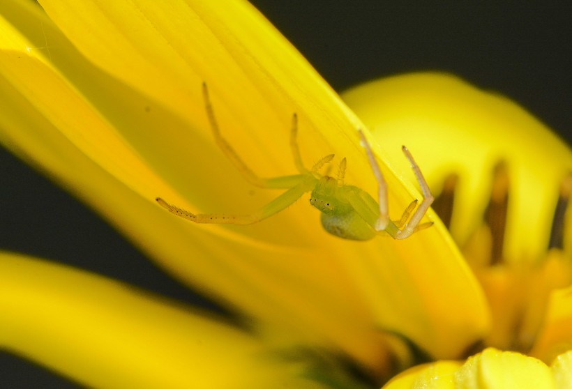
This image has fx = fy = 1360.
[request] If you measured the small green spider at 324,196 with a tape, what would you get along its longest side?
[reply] 11mm
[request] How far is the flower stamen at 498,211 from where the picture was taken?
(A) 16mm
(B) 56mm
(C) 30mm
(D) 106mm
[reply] B
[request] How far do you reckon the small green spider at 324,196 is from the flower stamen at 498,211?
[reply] 7mm
